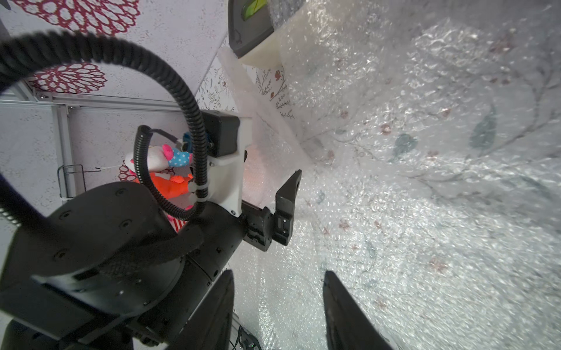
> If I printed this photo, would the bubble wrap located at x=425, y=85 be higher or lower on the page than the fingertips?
higher
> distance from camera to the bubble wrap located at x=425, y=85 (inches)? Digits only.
7.3
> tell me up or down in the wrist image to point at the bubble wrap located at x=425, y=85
up
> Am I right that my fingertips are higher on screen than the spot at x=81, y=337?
yes
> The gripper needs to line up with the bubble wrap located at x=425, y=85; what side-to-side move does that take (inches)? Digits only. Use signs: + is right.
5.4
